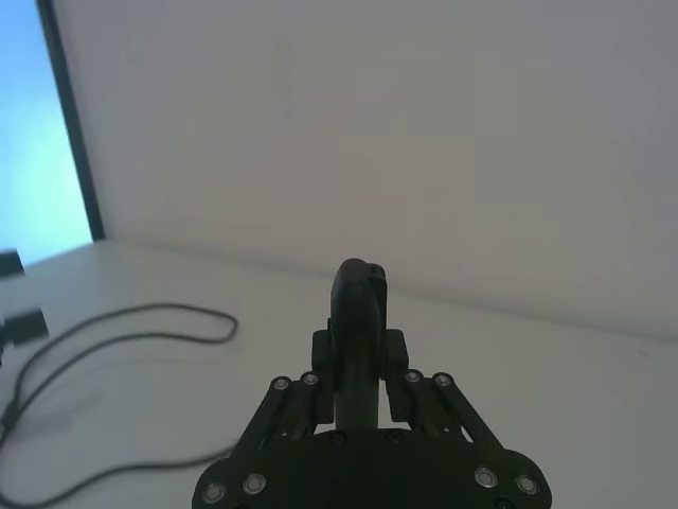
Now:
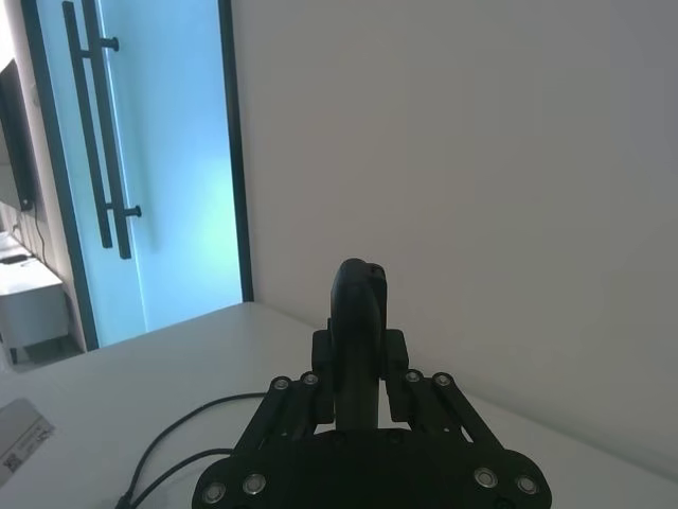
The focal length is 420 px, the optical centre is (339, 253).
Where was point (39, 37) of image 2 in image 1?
out of view
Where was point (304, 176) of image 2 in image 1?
[148, 102]
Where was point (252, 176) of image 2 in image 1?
[87, 105]
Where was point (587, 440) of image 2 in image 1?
[409, 296]
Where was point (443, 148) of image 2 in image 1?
[283, 69]
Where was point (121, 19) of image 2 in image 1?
out of view
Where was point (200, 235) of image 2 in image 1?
[26, 180]
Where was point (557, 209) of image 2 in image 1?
[376, 117]
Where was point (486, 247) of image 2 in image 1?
[326, 154]
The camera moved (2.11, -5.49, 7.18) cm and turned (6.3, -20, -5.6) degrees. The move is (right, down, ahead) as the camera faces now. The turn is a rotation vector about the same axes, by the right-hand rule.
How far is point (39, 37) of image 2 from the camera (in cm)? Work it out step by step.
Match in image 1: out of view, so can't triangulate
Depth ~ 173.0 cm
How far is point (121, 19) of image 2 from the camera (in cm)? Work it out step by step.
Match in image 1: out of view, so can't triangulate
Depth ~ 113.4 cm
